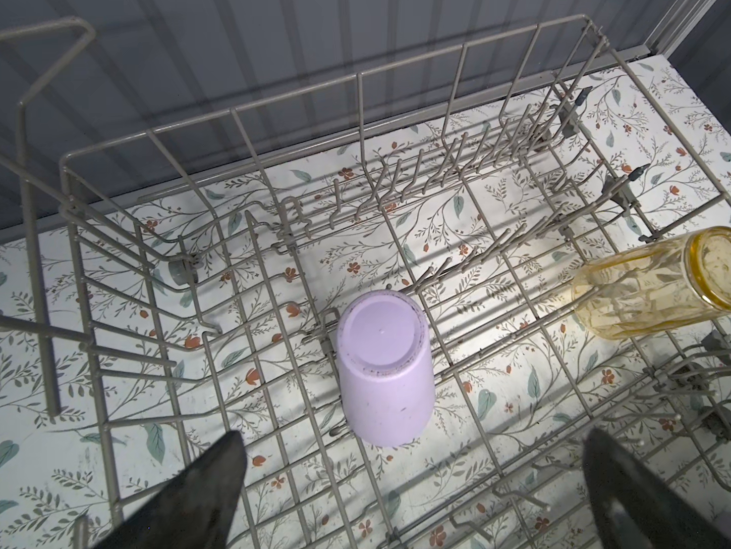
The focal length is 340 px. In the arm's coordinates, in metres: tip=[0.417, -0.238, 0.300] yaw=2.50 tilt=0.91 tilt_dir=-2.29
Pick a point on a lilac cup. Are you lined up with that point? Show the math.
Lilac cup: at (385, 367)
Where the gripper would land if it went straight down: (391, 431)
Gap right in the image: about -0.007 m
Gap up in the image: about 0.034 m
Image right, in the arm's axes = (cos(yaw), sin(yaw)) = (cos(2.50), sin(2.50)) = (-0.801, 0.598)
Image up, in the arm's axes = (-sin(yaw), cos(yaw)) = (-0.598, -0.801)
Move = gap right * image right + gap up * image up = -0.007 * (-0.801, 0.598) + 0.034 * (-0.598, -0.801) = (-0.015, -0.031) m
New position = tip + move = (0.417, -0.238) + (-0.015, -0.031) = (0.402, -0.269) m
Length of the move = sqrt((-0.015)^2 + (-0.031)^2) = 0.034 m
Lined up (within 0.02 m)? 0.034 >= 0.02, so no
